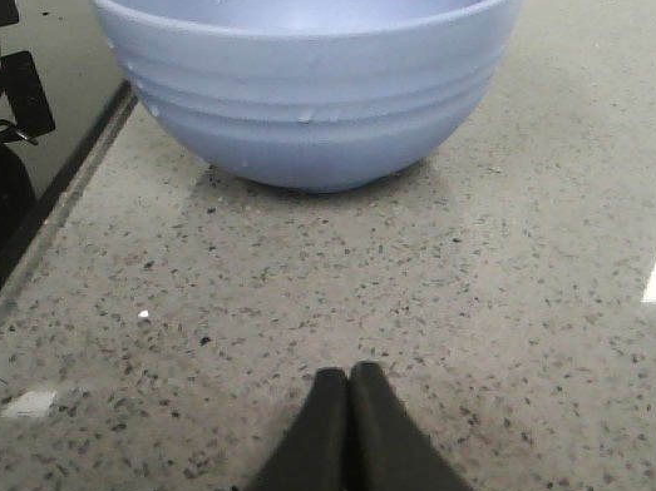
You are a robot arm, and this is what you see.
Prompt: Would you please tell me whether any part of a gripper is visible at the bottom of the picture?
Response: Yes, dark gripper tips are visible.

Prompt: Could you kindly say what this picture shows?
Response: A light blue bowl with ridges around its side sits on a speckled stone-like surface, with dark gripper tips at the bottom of the view and a dark object at the left edge.

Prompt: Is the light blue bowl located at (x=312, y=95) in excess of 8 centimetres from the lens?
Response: yes

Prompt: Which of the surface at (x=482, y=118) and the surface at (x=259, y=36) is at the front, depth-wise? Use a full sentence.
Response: Measured from the camera, the closer of the surface at (x=482, y=118) and the surface at (x=259, y=36) is the surface at (x=259, y=36).

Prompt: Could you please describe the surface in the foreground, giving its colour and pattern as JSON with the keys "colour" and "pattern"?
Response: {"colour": "greyish beige", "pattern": "dark speckles"}

